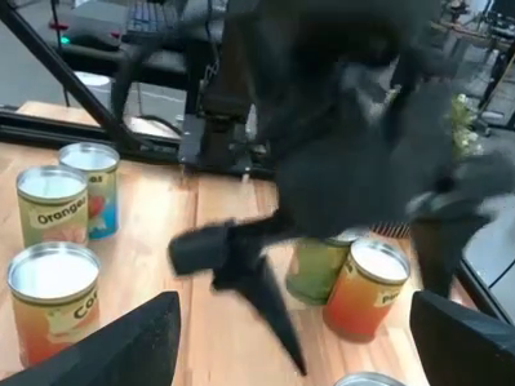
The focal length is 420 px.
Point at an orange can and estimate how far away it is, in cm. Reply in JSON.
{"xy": [373, 276], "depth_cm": 41.6}
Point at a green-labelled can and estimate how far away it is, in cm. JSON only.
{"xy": [319, 257], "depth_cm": 46.8}
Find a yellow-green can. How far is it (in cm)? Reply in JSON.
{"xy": [52, 186], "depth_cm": 41.5}
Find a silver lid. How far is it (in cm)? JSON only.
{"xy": [54, 269], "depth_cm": 32.9}
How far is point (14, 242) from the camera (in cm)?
47.9
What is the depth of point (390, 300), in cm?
43.1
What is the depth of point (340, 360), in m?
0.442
